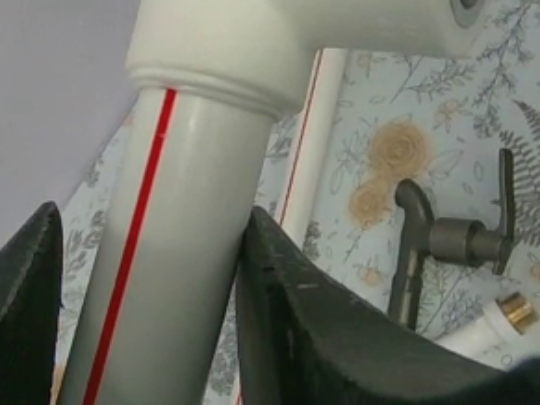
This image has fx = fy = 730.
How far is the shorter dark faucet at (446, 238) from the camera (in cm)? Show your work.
Actual span ≈ 6.8 cm
Edges: (401, 238), (514, 238)
Span in pixels = 514 − 401 = 113 px
Depth = focal length × actual span / span in pixels = 730 × 6.8 / 113 = 43.9 cm
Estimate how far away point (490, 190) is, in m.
0.462
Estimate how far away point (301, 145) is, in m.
0.557
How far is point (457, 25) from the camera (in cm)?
11.7
